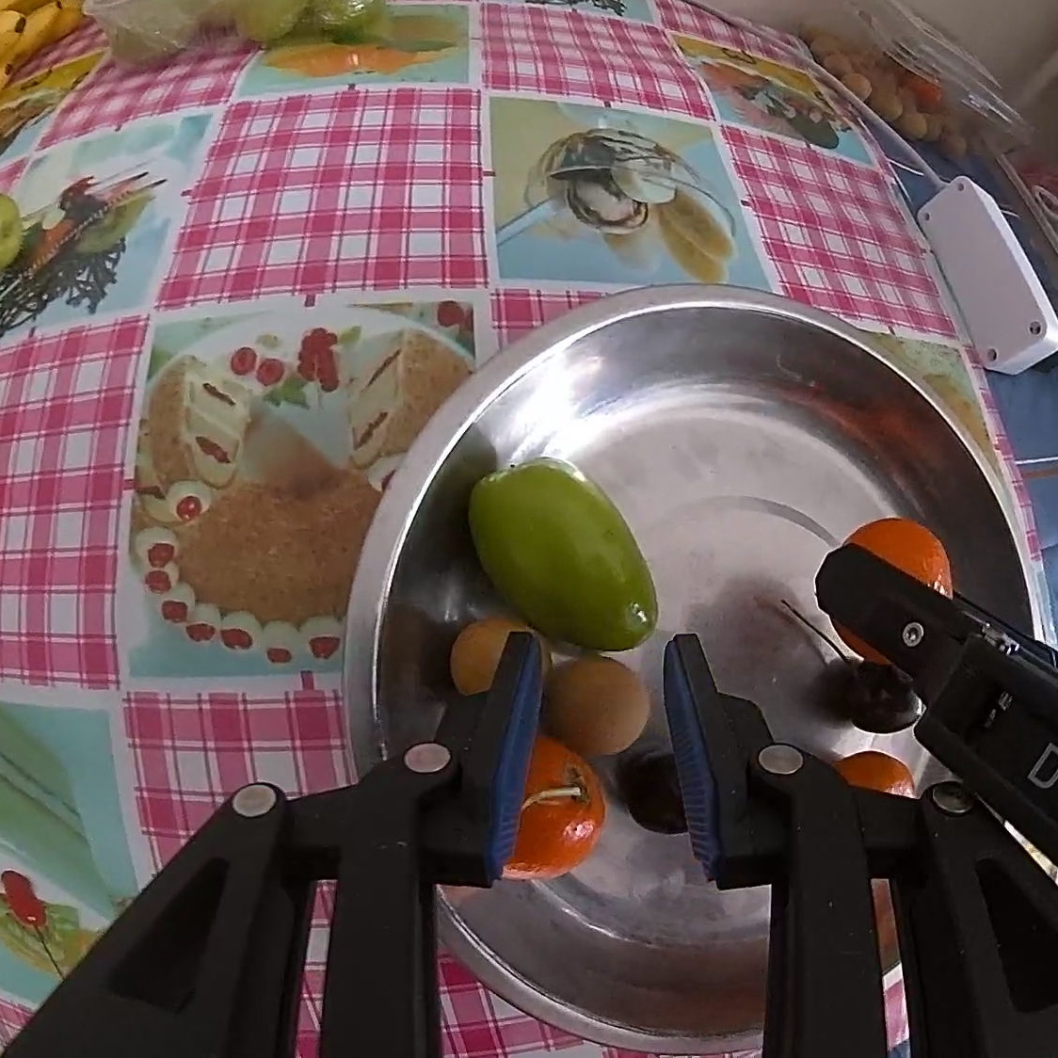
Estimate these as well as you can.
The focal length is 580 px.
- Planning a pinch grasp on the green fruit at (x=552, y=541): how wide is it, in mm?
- 35 mm
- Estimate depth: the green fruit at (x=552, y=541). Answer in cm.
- 13.4 cm
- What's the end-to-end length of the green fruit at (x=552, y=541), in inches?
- 2.0 in
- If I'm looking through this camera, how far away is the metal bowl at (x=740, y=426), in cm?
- 19.4 cm
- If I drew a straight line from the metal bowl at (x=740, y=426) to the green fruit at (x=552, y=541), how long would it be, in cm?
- 9.2 cm
